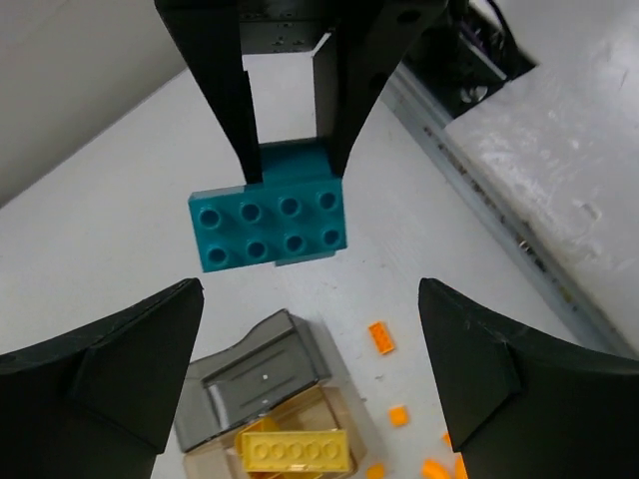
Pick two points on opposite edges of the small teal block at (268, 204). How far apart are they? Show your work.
Actual size ≈ 6.1 cm
Edge pixels: (190, 213), (341, 197)
Size in pixels = √((341 − 190)² + (213 − 197)²) = 152 px
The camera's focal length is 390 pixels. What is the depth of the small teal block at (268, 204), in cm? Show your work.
Depth = focal length × actual size / size in pixels = 390 × 6.1 / 152 = 15.7 cm
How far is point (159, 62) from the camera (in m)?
0.647
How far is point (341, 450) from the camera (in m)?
0.331
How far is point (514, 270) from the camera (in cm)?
39.8
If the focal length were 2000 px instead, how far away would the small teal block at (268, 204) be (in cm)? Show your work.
Depth = focal length × actual size / size in pixels = 2000 × 6.1 / 152 = 80.3 cm
